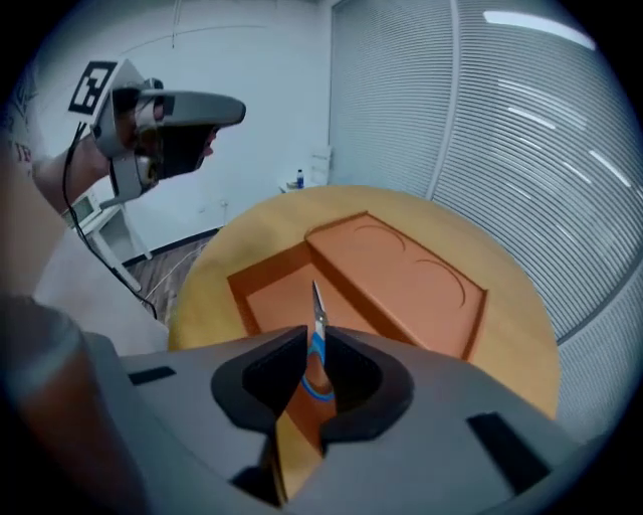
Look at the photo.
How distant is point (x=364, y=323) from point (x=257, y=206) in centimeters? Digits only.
45.9
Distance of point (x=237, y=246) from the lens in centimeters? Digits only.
30.9
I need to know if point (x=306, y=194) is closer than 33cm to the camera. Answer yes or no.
no
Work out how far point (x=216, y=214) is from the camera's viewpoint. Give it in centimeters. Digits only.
154.4
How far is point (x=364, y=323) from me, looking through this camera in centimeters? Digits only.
18.6
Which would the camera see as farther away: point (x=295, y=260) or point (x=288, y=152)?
point (x=288, y=152)
